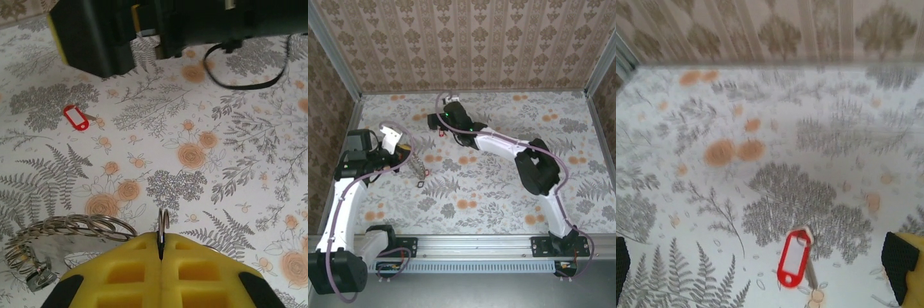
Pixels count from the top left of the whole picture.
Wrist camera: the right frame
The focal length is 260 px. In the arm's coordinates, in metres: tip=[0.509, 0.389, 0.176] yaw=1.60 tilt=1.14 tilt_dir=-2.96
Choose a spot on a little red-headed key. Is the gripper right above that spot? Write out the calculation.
Little red-headed key: at (793, 258)
Going straight down, the gripper lands at: (814, 304)
Gap right in the picture ≈ -0.013 m
Gap up in the picture ≈ 0.036 m
Picture right, in the arm's axes = (cos(yaw), sin(yaw)) = (cos(1.60), sin(1.60)) = (-0.029, 1.000)
Picture up, in the arm's axes = (-sin(yaw), cos(yaw)) = (-1.000, -0.029)
Move = gap right × picture right + gap up × picture up = -0.013 × (-0.029, 1.000) + 0.036 × (-1.000, -0.029) = (-0.036, -0.014) m
Target = tip + move = (0.509, 0.389) + (-0.036, -0.014) = (0.473, 0.375) m
Length of the move = √((-0.036)² + (-0.014)²) = 0.039 m
Lined up (within 0.02 m)? 0.039 ≥ 0.02, so no
